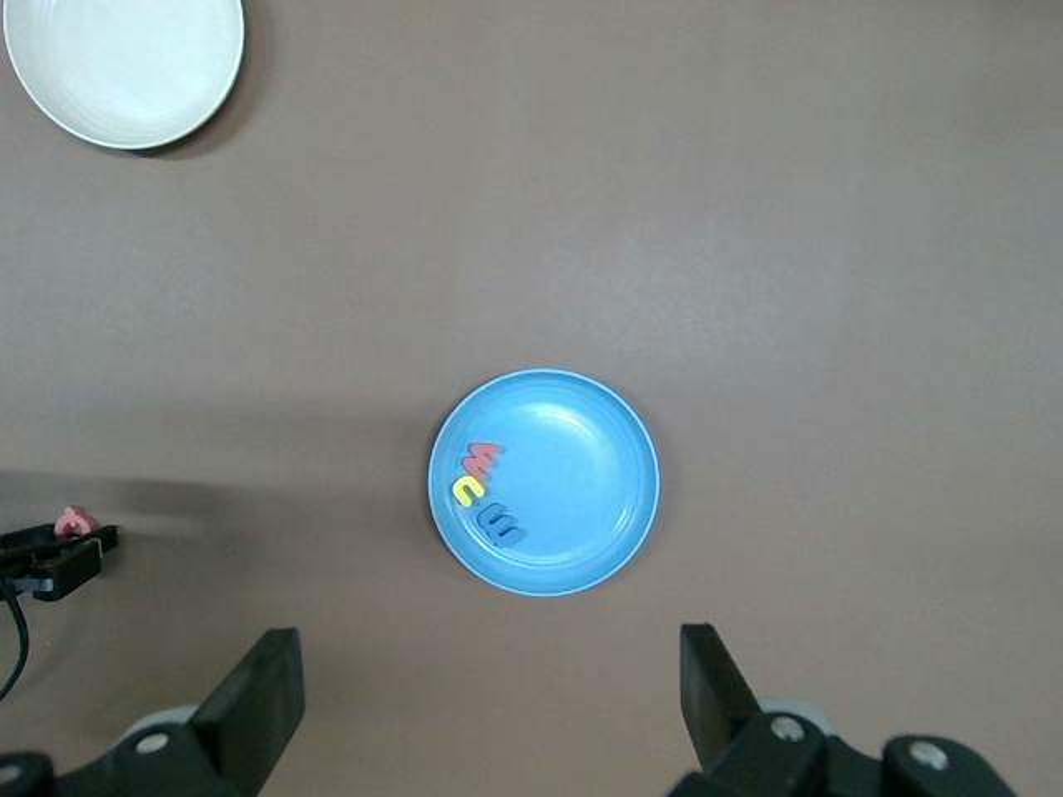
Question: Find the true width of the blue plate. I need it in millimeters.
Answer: 197

